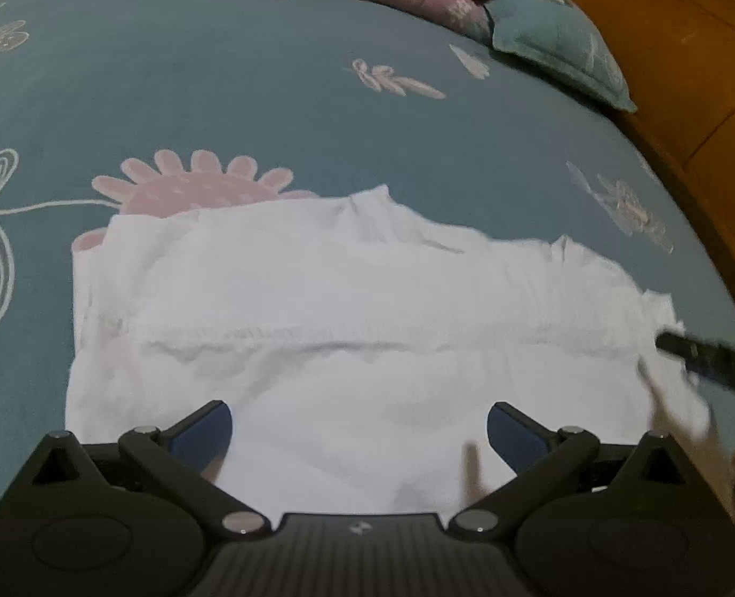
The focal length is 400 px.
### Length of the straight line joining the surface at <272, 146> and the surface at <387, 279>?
12.2 cm

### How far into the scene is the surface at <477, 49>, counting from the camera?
63.2 cm

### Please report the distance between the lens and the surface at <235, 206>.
19.2 cm

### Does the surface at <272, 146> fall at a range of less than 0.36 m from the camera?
yes

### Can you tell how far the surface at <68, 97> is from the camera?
20.1 cm

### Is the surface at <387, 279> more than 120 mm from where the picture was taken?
yes

